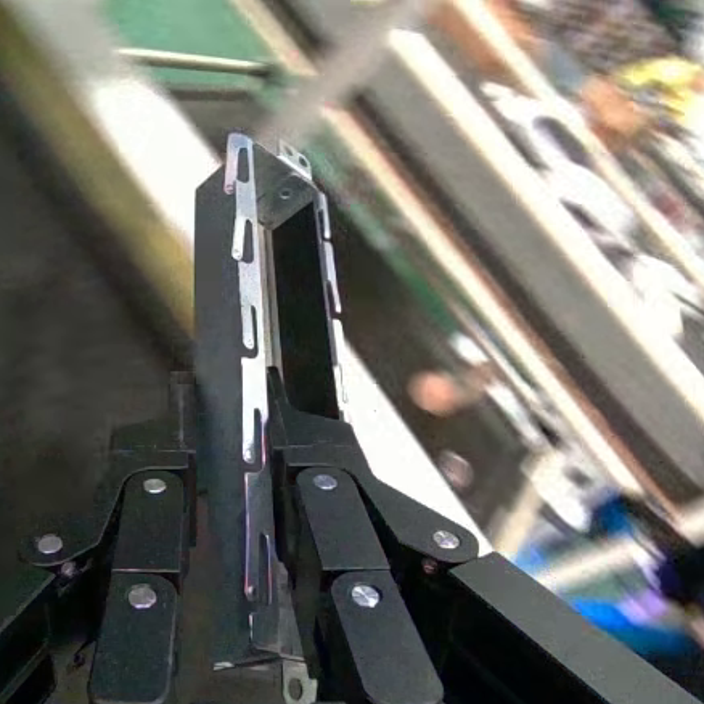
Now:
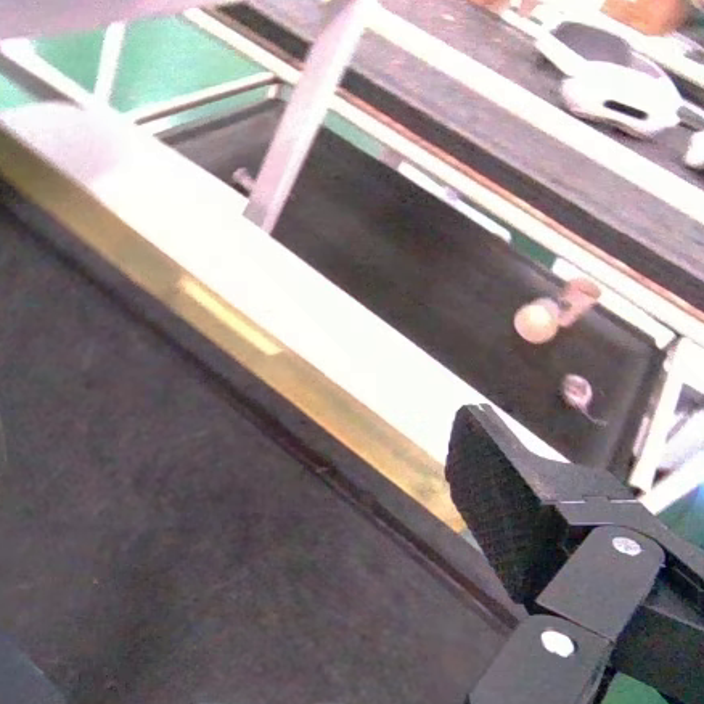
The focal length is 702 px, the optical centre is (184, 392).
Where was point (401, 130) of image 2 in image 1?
[388, 159]
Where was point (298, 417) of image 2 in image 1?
hidden
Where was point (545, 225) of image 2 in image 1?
[498, 302]
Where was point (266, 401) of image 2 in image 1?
hidden
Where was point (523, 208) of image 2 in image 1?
[482, 276]
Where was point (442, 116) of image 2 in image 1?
[434, 158]
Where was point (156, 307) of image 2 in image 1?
[116, 242]
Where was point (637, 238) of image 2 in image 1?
[576, 341]
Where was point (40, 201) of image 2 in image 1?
[7, 64]
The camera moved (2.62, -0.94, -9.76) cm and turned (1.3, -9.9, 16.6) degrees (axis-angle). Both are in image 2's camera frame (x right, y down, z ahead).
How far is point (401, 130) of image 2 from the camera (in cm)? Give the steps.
In image 1: (388, 159)
Lens distortion: small
Without the rotation = (388, 159) rotated by (-1.3, 9.9, -16.6) degrees = (444, 94)
Disparity in x = 444 - 401 = 43 px
Pixels from centre = 444 - 184 = 260 px
Depth = (focal length × move right - pixels from centre × move ahead) / disparity = (702 × 2.62 - 260 × (-9.76)) / 43 = (1839.24 - (-2537.6)) / 43 = 4376.84 / 43 = 101.8 cm
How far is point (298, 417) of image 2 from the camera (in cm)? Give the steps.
In image 1: hidden, so can't triangulate
Depth by eye ≈ 43.9 cm
